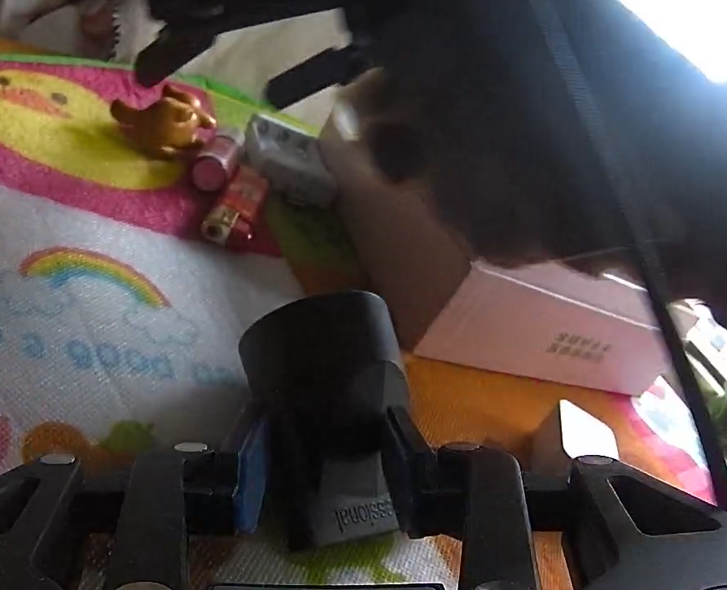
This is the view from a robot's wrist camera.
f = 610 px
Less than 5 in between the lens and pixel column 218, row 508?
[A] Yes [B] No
A
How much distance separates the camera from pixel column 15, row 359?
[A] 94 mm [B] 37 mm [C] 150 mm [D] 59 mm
C
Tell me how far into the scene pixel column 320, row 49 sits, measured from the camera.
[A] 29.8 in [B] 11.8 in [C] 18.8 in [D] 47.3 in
C
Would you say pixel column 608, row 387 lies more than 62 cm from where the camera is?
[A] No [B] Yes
A
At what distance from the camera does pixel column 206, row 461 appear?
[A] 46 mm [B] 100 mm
B
